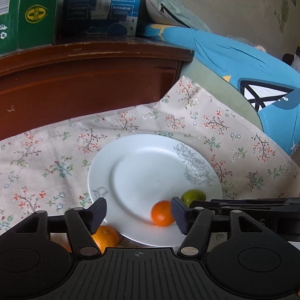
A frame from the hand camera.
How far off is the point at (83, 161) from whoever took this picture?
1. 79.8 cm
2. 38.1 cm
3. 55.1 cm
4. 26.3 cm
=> 4
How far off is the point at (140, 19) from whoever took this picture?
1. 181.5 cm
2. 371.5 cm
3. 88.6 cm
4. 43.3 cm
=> 4
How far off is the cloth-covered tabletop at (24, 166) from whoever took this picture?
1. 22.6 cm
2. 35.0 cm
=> 1
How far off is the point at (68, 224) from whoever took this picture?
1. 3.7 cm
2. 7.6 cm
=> 2
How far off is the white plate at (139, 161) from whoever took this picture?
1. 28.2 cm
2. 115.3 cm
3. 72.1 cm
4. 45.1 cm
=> 1
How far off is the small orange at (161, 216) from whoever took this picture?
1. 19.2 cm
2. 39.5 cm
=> 1
